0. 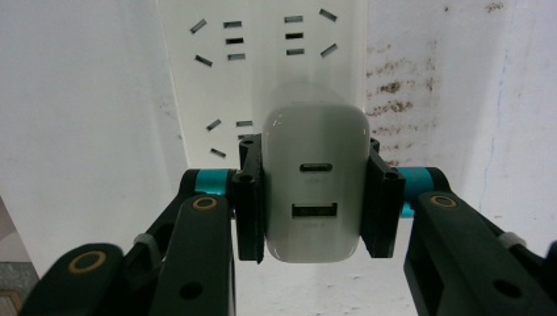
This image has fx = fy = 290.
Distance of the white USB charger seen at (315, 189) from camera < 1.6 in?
No
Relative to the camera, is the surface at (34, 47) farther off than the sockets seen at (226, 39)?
Yes
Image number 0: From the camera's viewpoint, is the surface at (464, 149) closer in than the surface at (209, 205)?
No
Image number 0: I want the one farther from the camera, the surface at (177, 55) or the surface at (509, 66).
The surface at (509, 66)
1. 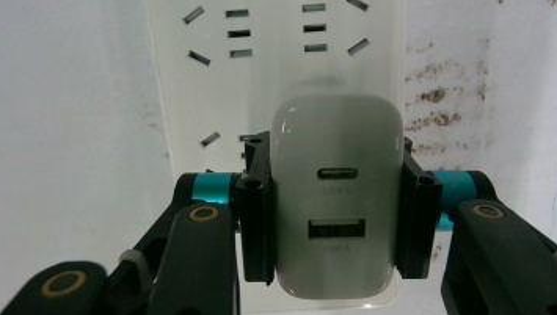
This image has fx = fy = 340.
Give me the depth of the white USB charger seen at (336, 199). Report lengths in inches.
3.5 in
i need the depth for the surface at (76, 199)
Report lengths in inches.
6.5 in
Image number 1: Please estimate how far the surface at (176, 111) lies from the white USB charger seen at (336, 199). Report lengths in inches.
2.6 in
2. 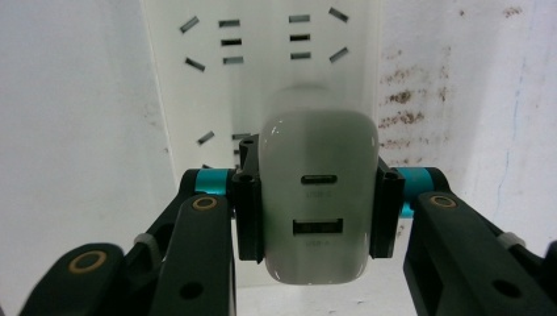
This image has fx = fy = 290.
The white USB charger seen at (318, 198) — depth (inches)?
3.3 in
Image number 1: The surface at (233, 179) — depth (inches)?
3.7 in
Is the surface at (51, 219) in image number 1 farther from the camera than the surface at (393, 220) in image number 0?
Yes
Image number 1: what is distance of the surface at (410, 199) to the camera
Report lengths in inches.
3.3 in
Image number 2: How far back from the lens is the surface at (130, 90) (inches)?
5.4 in
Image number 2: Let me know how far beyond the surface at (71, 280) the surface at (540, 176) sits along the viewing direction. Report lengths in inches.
4.1 in
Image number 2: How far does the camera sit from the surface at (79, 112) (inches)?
5.5 in
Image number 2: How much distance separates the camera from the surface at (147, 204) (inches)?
6.1 in
